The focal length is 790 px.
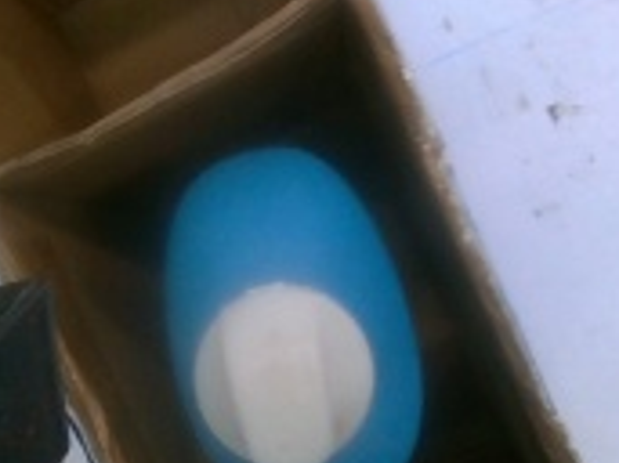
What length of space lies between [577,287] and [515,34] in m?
0.109

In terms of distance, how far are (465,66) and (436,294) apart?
96mm

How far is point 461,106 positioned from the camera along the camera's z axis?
33.0cm

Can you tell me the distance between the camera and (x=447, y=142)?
33.0 centimetres

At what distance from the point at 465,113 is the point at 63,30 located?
0.564 ft

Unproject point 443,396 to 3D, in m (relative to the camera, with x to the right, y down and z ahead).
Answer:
(0.056, 0.068, 0.323)

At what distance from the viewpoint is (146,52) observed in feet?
1.098

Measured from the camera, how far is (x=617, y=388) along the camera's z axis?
321 millimetres

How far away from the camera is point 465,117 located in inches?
12.98

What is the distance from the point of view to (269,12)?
331mm

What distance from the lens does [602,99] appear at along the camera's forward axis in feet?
1.067

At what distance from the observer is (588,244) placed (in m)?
0.324

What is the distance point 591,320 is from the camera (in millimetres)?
324

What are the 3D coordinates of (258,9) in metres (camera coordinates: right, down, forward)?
(-0.021, -0.092, 0.331)

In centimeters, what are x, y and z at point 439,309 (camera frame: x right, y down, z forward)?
(5.4, 3.2, 32.3)
